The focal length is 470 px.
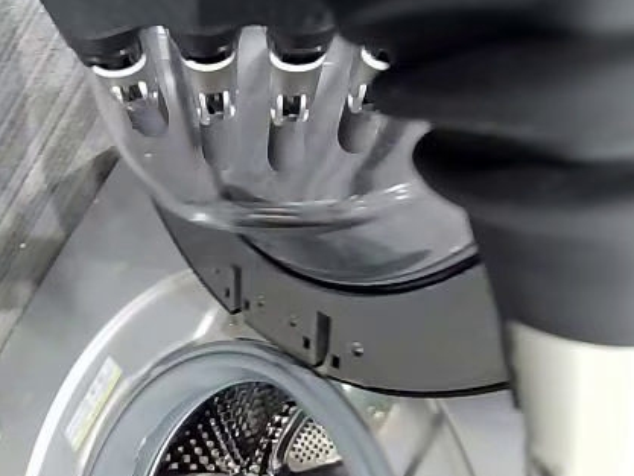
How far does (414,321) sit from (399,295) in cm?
1.5

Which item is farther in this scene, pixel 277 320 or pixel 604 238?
pixel 277 320

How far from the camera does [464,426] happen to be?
11.04 inches

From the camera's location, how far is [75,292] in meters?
0.46

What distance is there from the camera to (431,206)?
0.671ft

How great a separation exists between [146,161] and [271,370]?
211 millimetres

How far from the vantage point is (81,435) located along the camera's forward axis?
42.9 centimetres

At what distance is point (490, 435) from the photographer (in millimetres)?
274

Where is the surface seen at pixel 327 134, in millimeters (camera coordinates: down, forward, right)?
(-36, 164, 3)

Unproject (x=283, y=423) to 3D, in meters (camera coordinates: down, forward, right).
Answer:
(0.297, 0.772, -0.055)

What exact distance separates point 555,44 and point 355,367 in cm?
25.0

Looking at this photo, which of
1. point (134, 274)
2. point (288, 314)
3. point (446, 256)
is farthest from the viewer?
point (134, 274)

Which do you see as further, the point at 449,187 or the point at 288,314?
the point at 288,314

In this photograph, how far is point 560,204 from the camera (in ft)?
0.17

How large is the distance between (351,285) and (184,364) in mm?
201

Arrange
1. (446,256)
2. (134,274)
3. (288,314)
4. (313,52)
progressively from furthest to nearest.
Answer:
(134,274)
(288,314)
(446,256)
(313,52)

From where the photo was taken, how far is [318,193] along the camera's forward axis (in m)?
0.19

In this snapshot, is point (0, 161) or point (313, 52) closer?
point (313, 52)

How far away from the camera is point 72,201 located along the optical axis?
521 mm

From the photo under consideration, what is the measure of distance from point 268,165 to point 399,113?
4.56 inches

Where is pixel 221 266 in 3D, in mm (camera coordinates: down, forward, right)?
(21, 345, -71)

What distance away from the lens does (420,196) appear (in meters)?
0.20

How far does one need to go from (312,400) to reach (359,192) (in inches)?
7.42
